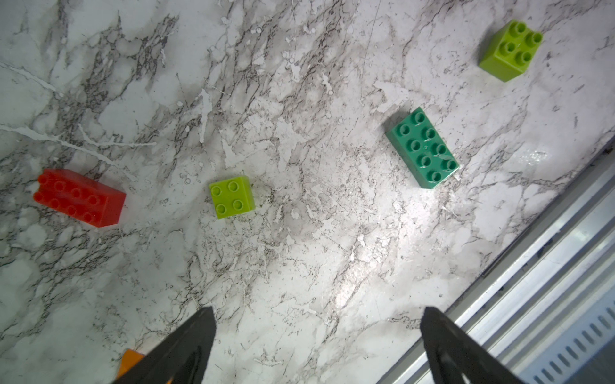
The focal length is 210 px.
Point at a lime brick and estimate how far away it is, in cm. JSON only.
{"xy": [231, 192], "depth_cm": 19.2}
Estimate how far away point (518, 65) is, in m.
0.181
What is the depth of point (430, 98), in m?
0.202
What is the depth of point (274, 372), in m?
0.226
